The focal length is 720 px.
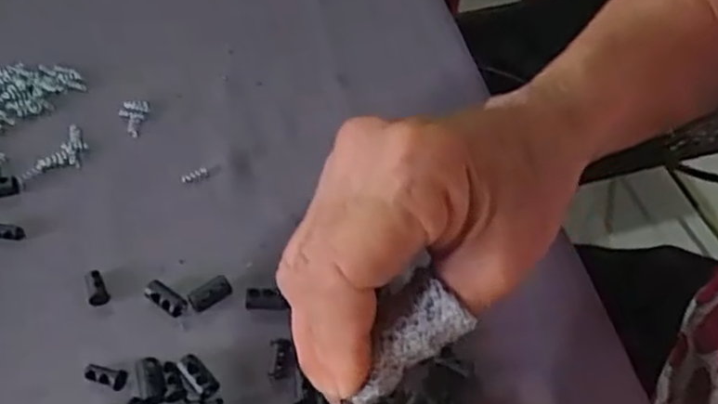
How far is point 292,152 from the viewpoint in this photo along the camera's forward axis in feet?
1.236

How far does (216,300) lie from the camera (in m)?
0.317

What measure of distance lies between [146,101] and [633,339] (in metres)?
0.349

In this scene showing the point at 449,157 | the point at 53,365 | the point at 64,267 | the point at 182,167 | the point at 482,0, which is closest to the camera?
the point at 449,157

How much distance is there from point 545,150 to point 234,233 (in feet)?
0.542

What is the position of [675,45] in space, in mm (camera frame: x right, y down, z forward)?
(122, -60, 280)

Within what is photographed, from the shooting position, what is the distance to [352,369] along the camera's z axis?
0.685 feet

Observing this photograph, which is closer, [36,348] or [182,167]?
[36,348]

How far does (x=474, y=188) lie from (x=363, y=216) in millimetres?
34

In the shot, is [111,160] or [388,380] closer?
[388,380]

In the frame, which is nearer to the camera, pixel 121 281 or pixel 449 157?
pixel 449 157

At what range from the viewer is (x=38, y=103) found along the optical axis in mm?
394

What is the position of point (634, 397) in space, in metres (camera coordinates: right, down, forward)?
(0.109, 0.077, 0.285)

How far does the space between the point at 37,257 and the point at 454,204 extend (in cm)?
21.9

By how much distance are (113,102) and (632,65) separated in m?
0.268

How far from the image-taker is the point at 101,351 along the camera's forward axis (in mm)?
301

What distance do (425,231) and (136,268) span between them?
0.179 metres

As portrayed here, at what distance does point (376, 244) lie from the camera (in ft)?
0.641

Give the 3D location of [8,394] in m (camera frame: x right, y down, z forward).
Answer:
(-0.142, 0.078, 0.286)

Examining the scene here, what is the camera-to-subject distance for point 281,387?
290 mm

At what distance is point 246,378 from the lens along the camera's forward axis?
0.961 ft

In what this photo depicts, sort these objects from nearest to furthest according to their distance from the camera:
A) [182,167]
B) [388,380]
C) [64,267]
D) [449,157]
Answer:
1. [449,157]
2. [388,380]
3. [64,267]
4. [182,167]

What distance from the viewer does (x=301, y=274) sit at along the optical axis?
21.5 cm
